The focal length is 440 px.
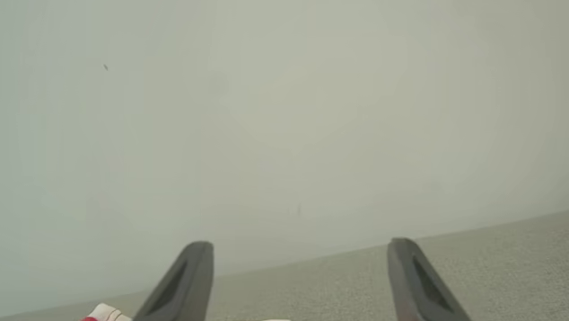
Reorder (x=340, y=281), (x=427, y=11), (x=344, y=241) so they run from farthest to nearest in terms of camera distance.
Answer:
1. (x=344, y=241)
2. (x=427, y=11)
3. (x=340, y=281)

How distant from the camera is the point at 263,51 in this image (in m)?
0.568

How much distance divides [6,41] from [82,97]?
116 mm

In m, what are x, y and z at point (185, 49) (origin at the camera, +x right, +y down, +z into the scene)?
(-0.120, -0.134, 0.585)

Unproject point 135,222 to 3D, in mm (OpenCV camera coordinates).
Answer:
(-216, 91, 657)

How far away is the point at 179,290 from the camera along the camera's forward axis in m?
0.089

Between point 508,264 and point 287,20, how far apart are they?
372 millimetres

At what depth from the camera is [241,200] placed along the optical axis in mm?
619

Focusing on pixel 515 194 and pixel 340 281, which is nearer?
pixel 340 281

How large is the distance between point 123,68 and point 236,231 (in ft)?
0.836

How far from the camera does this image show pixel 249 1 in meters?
0.557

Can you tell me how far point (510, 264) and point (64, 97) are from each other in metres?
0.583

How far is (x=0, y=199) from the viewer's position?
2.250 ft

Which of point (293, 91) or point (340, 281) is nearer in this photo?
point (340, 281)

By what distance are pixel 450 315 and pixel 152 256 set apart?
0.641m

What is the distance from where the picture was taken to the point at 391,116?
0.556 metres

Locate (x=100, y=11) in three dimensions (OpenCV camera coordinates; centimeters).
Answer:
(-22.4, -17.9, 59.5)

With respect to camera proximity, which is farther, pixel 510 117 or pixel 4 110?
pixel 4 110

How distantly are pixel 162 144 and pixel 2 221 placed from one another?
30.1cm

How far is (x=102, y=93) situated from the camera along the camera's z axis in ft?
2.033

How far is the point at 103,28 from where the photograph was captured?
598 millimetres

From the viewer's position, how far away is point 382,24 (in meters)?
0.534

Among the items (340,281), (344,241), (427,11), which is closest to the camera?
(340,281)
